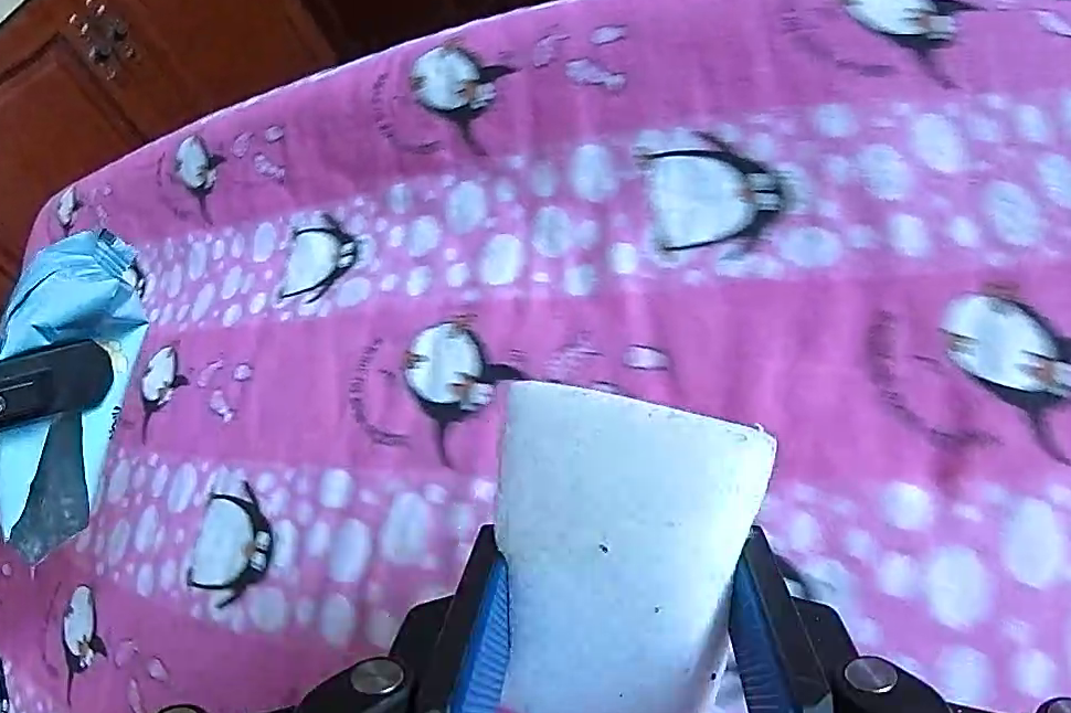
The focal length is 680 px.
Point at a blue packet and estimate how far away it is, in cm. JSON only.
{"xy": [77, 287], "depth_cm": 13.8}
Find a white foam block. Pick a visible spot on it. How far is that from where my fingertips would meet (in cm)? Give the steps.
Where the fingertips would meet: pixel (614, 564), depth ≈ 12.9 cm
White foam block: pixel (629, 507), depth ≈ 10.1 cm
Ahead = object depth - fingertip depth = 10.1 - 12.9 = -2.8 cm
Right of the fingertips ≈ 0.2 cm
Down from the fingertips ≈ -1.7 cm
Total distance = √(ahead² + right² + down²) = √((-2.8)² + 0.2² + (-1.7)²) = 3.3 cm
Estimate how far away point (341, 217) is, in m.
0.317
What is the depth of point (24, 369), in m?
0.132
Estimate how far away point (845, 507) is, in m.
0.176
